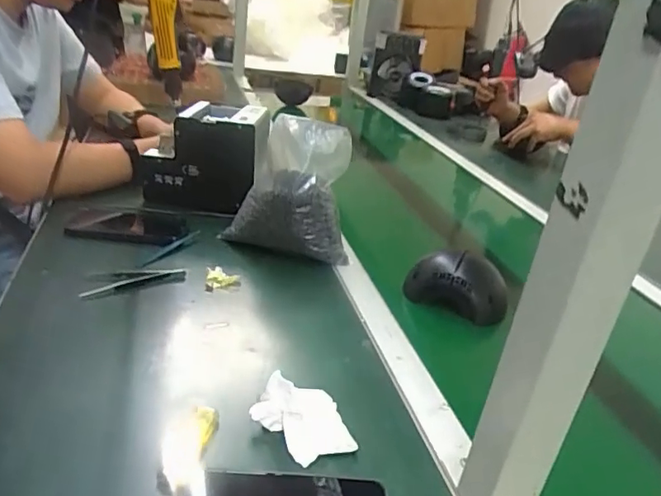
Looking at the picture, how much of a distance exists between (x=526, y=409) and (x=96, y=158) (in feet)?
2.69

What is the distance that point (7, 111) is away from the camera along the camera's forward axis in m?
0.83

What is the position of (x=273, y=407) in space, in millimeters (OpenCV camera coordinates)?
(-48, 134, 461)

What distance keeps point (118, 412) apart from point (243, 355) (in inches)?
5.27

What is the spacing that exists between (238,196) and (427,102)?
1212 millimetres

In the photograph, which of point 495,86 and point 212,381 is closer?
point 212,381

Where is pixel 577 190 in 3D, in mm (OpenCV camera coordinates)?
(135, -32, 311)

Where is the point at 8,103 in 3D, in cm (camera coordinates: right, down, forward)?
(-48.4, -21.7, 82.6)

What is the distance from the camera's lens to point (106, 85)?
129.0 centimetres

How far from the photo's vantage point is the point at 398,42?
1862 millimetres

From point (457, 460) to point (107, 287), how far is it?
0.42 metres

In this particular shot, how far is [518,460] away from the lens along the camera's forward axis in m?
0.39

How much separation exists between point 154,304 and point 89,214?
0.30 m

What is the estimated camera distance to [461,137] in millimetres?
1581

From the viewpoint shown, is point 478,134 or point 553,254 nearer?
point 553,254

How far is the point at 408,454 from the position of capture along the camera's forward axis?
453mm

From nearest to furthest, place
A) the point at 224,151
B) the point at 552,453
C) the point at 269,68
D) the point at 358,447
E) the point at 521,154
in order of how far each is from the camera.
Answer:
the point at 552,453, the point at 358,447, the point at 224,151, the point at 521,154, the point at 269,68

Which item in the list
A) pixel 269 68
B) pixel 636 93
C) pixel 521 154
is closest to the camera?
pixel 636 93

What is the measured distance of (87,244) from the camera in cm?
74.8

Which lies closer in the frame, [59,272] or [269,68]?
[59,272]

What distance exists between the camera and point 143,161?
2.928 feet

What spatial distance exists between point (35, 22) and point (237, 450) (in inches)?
39.05

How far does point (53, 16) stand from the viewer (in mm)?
1123
